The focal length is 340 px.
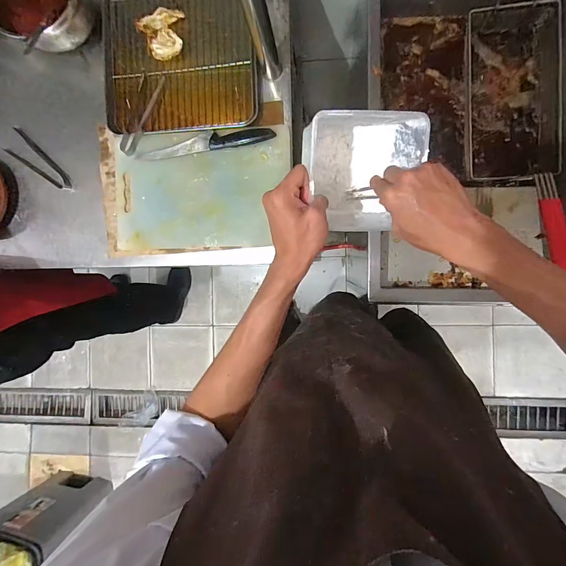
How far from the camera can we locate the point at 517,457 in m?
1.387

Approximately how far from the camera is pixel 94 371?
1.654m

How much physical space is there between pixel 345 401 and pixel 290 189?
227 millimetres

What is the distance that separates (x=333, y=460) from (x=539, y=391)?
1547mm

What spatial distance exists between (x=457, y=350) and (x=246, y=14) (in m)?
1.388

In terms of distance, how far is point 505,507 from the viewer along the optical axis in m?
0.208

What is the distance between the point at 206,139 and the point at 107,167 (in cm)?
21.5

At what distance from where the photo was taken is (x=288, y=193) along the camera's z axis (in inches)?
14.60

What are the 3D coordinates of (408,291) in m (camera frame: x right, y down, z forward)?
(0.224, 0.014, 0.594)

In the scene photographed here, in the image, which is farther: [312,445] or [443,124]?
[443,124]

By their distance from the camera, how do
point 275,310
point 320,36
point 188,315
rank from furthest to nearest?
point 188,315
point 320,36
point 275,310

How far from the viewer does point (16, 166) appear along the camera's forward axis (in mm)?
708

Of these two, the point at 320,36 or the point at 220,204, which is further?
the point at 320,36

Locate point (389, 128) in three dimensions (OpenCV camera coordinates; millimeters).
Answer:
(149, -217, 456)

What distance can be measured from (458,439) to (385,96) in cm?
70.2

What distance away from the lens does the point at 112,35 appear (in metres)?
0.656

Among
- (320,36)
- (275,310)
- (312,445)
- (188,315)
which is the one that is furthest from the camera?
(188,315)

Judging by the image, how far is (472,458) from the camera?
0.793ft

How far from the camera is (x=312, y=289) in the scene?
5.065ft

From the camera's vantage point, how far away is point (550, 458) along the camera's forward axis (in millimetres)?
1381

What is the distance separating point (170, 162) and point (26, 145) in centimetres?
32.4

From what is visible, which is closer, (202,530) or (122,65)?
(202,530)

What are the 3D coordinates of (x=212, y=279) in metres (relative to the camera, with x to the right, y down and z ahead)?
(-0.320, -0.021, 1.548)
